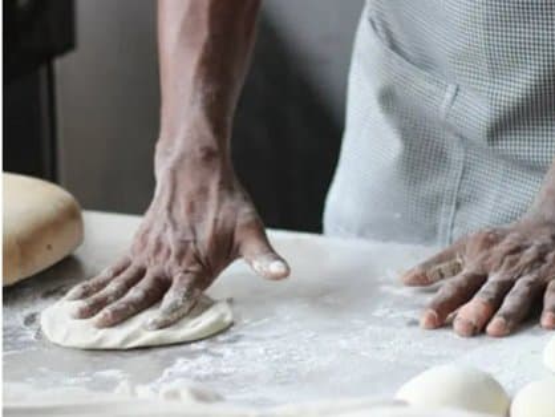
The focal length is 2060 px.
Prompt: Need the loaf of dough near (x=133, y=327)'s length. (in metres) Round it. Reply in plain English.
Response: That's around 0.2 metres.

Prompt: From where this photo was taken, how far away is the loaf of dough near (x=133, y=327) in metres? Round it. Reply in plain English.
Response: 1.9 metres or so.

